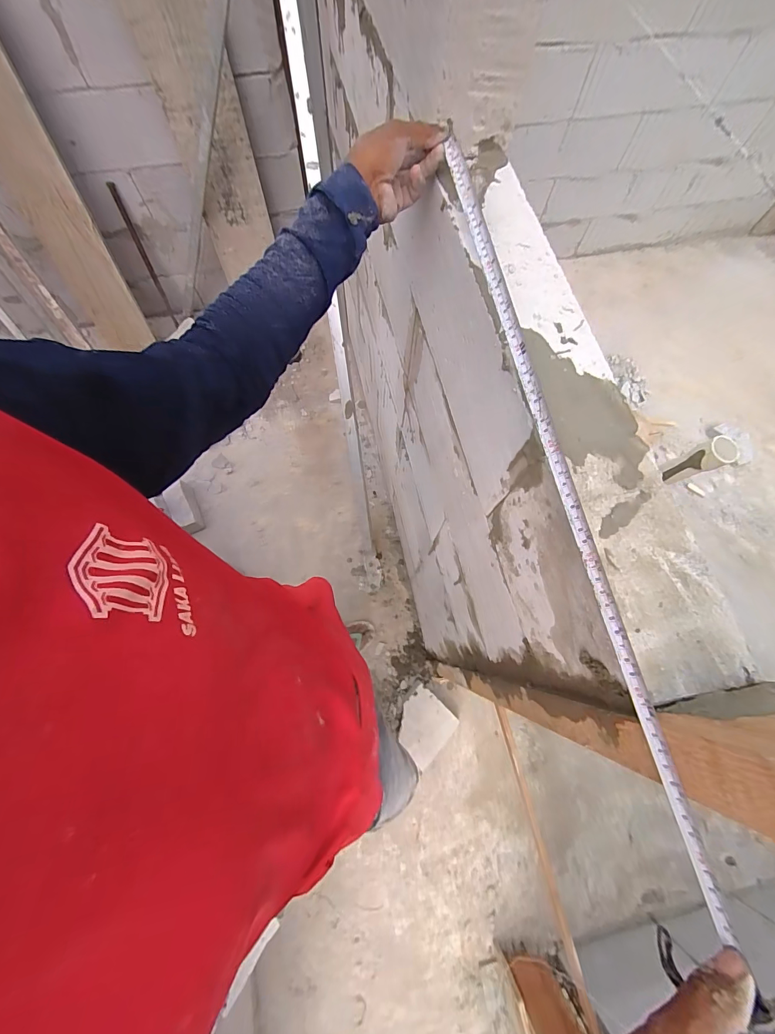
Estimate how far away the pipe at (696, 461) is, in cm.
35.1
